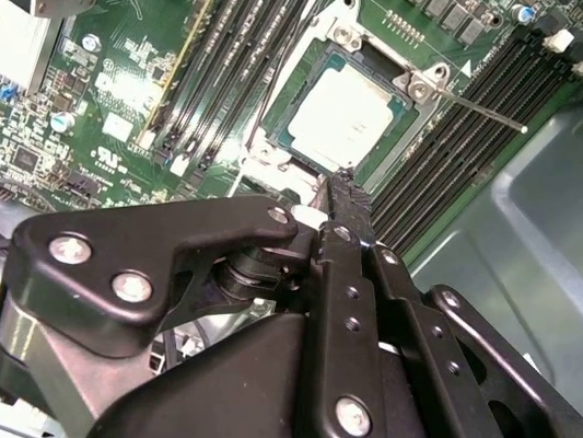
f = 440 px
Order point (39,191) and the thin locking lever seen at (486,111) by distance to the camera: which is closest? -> The thin locking lever seen at (486,111).
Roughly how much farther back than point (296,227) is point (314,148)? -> 10.3cm.
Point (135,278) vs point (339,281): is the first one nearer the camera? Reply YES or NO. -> YES.
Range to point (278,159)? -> 23.2cm.
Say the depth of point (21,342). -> 7.1cm.
